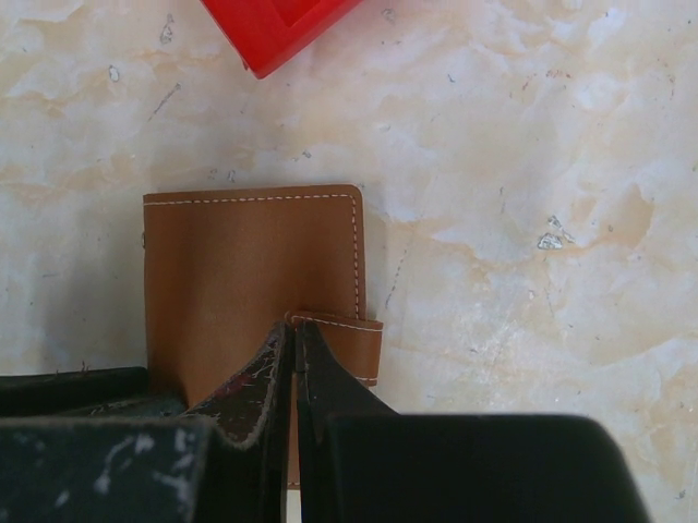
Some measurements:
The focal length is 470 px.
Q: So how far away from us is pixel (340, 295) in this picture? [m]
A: 0.160m or so.
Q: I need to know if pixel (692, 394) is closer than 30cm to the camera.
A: Yes
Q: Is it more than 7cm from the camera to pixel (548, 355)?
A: Yes
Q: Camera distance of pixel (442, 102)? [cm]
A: The camera is 16.5cm from pixel (442, 102).
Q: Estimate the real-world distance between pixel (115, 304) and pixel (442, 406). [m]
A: approx 0.128m
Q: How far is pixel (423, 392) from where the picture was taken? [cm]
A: The depth is 17.3cm.
